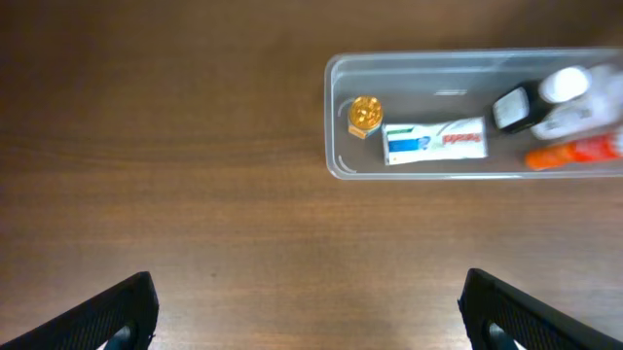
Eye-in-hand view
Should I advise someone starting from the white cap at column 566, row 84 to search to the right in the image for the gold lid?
no

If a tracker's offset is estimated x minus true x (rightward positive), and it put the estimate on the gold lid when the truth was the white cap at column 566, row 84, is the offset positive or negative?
negative

